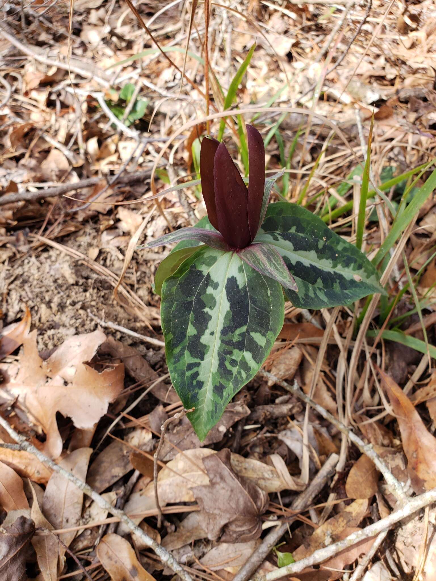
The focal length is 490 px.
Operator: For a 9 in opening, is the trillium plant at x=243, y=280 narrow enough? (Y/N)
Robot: Y.
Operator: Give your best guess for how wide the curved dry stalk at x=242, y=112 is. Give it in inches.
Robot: 0.1
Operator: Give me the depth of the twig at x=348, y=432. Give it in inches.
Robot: 10.5
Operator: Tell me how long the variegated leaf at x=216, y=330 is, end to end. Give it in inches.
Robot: 3.5
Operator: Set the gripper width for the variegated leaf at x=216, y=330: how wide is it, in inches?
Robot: 2.1
